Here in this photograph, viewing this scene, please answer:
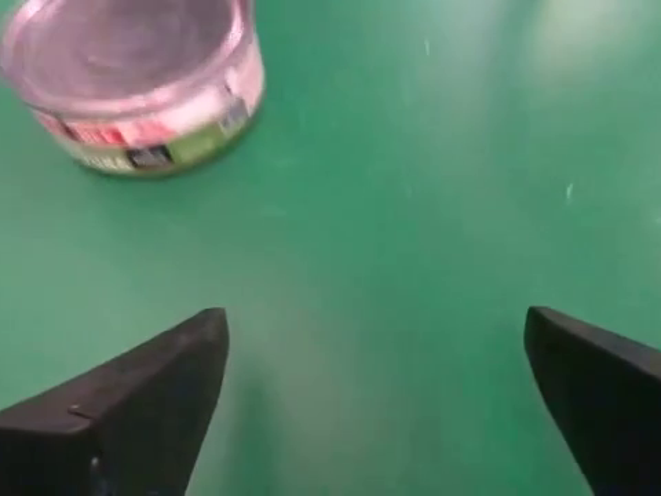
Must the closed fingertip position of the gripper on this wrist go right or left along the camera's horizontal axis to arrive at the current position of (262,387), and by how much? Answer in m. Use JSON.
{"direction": "left", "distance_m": 0.031}

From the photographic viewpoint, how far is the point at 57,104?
14.0cm

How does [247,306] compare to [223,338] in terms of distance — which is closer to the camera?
[223,338]

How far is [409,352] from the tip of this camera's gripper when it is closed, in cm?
2.5

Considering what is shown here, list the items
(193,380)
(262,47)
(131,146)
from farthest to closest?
1. (262,47)
2. (131,146)
3. (193,380)

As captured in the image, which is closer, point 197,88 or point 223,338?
point 223,338

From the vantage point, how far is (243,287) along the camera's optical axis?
142 millimetres

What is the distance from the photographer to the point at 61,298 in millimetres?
143

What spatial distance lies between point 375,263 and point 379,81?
8.7cm

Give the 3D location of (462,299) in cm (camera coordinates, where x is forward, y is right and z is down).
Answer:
(13.6, 4.0, 1.6)

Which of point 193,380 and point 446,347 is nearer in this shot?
point 193,380

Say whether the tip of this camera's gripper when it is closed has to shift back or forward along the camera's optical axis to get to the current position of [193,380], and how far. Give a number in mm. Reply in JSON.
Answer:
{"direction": "back", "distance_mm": 22}

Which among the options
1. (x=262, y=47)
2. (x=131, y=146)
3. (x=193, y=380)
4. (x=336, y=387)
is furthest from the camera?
(x=262, y=47)

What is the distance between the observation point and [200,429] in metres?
0.090

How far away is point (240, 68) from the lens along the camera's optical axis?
15.4cm

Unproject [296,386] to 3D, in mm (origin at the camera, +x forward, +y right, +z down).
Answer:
(125, -9, 39)

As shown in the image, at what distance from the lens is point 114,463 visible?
6.2 centimetres

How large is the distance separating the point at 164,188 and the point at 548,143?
143 mm

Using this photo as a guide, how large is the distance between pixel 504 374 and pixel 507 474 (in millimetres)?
26

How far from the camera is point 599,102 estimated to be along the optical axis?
17.4 centimetres

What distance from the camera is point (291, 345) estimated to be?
0.132m

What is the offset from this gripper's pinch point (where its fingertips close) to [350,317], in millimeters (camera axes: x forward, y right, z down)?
(26, -6, 2)

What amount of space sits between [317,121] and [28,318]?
121mm

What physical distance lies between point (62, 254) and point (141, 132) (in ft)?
0.163

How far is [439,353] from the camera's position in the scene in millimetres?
128

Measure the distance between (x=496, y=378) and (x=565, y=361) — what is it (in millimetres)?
37

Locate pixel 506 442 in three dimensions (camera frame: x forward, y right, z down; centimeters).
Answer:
(11.5, 4.6, 5.1)
